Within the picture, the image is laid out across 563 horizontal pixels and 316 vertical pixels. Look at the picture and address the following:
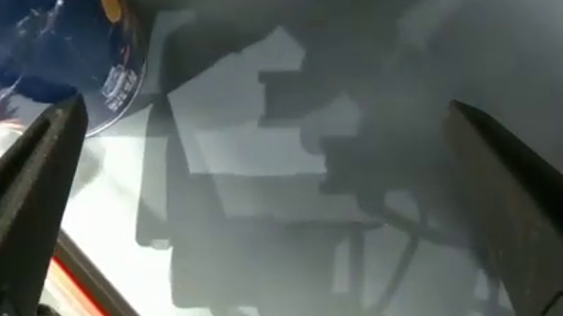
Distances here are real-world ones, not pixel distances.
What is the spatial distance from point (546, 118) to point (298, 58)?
0.403ft

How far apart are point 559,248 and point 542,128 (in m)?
0.169

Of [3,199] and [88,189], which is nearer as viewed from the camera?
[3,199]

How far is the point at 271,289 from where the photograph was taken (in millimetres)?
200

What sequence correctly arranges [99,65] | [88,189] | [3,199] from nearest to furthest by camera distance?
[3,199] < [99,65] < [88,189]

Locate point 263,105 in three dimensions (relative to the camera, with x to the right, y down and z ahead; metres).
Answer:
(-0.009, -0.024, 0.206)

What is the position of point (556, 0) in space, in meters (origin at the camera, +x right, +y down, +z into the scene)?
(0.134, -0.078, 0.237)

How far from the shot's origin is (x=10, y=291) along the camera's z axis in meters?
0.078

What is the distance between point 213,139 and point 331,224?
0.063 m

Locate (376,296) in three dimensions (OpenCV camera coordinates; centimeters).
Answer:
(4.0, 5.9, 21.0)

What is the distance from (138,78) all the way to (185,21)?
4.8 cm

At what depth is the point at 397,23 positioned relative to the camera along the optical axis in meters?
0.222

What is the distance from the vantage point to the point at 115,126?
19.2cm

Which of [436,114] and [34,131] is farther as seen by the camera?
[436,114]

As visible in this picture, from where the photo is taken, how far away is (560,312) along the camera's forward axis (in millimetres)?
86

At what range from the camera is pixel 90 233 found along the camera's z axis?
18.7 cm

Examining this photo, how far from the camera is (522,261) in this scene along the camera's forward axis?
9.6 cm

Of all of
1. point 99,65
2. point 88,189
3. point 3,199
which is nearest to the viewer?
point 3,199

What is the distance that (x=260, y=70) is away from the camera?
207mm

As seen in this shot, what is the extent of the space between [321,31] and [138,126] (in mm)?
93

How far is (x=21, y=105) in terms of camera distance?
10.4 centimetres

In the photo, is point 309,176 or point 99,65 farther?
point 309,176

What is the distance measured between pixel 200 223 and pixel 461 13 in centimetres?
15.8
